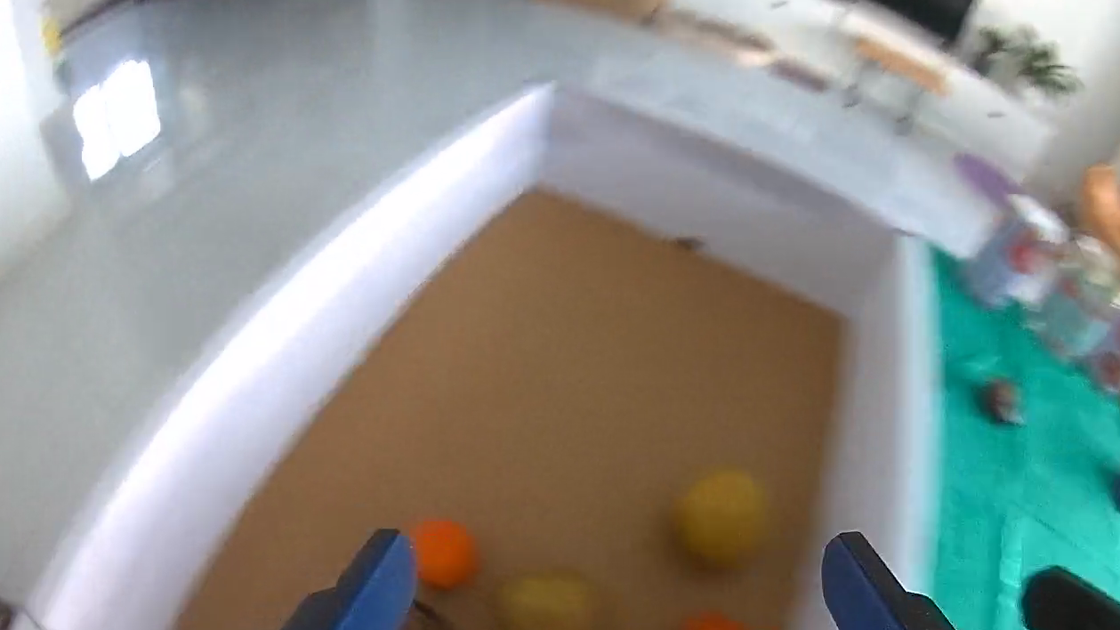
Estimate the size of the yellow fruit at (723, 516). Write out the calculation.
Actual size ~ 5.0 cm
Edges: (689, 551), (758, 483)
Size in the image = sqrt((758 - 689)**2 + (551 - 483)**2) = 97 px
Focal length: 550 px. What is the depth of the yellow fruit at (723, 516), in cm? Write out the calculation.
Depth = focal length * actual size / size in the image = 550 * 5.0 / 97 = 28.4 cm
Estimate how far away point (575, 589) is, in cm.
23.9
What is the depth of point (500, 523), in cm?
28.0
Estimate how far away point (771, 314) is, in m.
0.41
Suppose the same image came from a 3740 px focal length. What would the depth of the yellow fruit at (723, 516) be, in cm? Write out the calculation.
Depth = focal length * actual size / size in the image = 3740 * 5.0 / 97 = 192.8 cm
